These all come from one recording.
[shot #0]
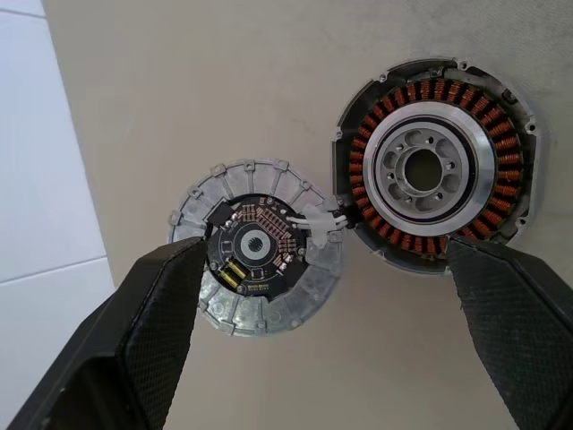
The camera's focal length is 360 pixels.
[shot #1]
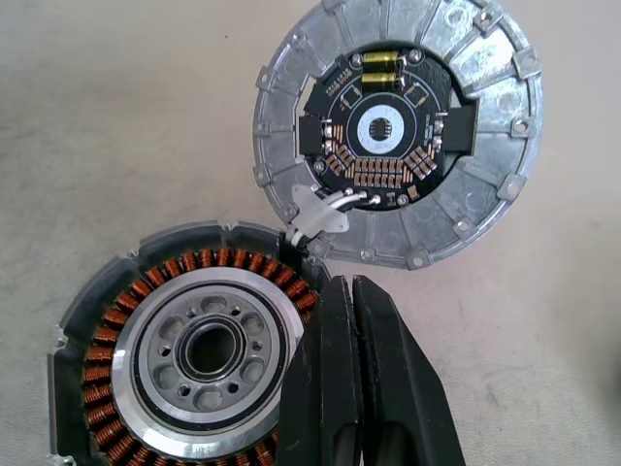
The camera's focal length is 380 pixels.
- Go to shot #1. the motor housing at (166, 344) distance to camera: 11.2cm.
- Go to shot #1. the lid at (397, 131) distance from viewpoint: 11.2cm.
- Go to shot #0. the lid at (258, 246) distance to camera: 17.6cm.
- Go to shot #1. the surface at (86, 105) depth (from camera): 20.2cm.
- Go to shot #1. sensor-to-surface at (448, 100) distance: 10.6cm.
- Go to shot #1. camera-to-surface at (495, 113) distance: 10.0cm.
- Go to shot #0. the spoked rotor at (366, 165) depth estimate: 16.6cm.
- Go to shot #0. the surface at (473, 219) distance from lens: 14.0cm.
